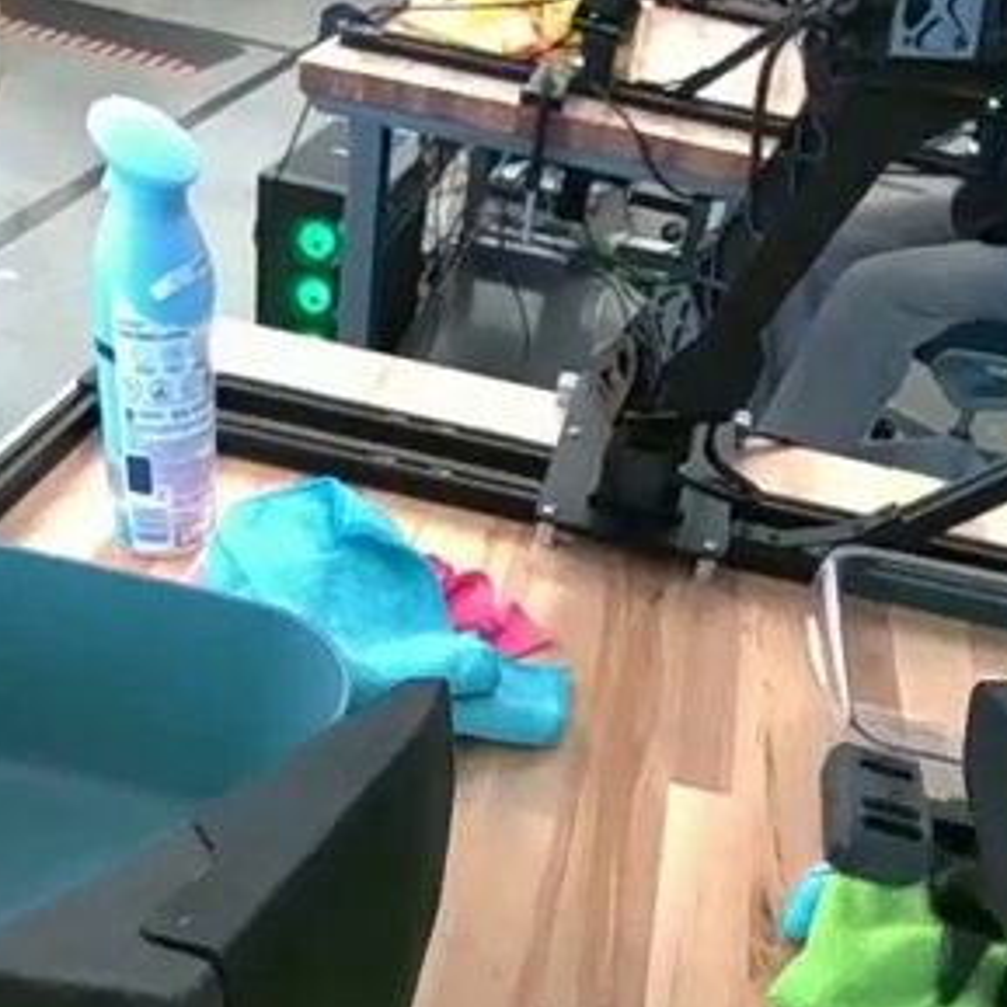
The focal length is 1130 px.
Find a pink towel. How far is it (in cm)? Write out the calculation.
Pixel: (468, 590)
Endpoints: (431, 565), (529, 654)
Apparent size = √((529 - 431)² + (654 - 565)²) = 132 px
Physical size ≈ 7.6 cm
Distance from the camera = focal length · physical size / apparent size = 1130 · 7.6 / 132 = 65.1 cm
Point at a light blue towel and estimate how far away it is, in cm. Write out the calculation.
Pixel: (315, 555)
Endpoints: (240, 501), (523, 743)
Apparent size = √((523 - 240)² + (743 - 501)²) = 372 px
Physical size ≈ 20.5 cm
Distance from the camera = focal length · physical size / apparent size = 1130 · 20.5 / 372 = 62.3 cm
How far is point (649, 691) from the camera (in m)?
0.647
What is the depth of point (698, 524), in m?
0.748
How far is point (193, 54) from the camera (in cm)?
441.9
